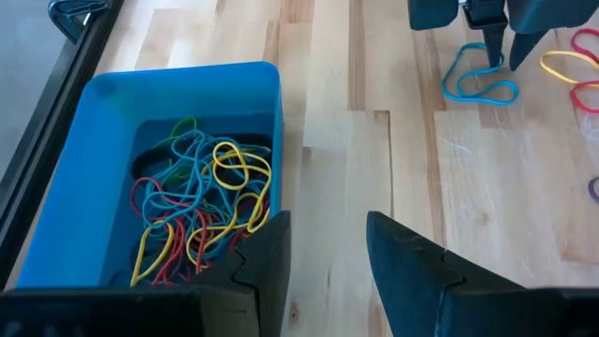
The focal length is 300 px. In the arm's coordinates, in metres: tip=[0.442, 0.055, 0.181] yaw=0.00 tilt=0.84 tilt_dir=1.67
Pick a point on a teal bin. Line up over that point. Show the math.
Teal bin: at (111, 122)
Going straight down, the gripper lands at: (336, 286)
Error right in the picture ≈ -0.219 m
Error up in the picture ≈ 0.155 m
Picture right, in the arm's axes = (cos(yaw), sin(yaw)) = (cos(0.00), sin(0.00)) = (1.000, 0.000)
Picture up, in the arm's axes = (-sin(yaw), cos(yaw)) = (0.000, 1.000)
Move = error right * picture right + error up * picture up = -0.219 * (1.000, 0.000) + 0.155 * (0.000, 1.000) = (-0.219, 0.155) m
Goal = tip + move = (0.442, 0.055) + (-0.219, 0.155) = (0.223, 0.210) m
Length of the move = sqrt((-0.219)^2 + 0.155^2) = 0.268 m
Lined up before the move (within 0.02 m)? 0.268 >= 0.02, so no
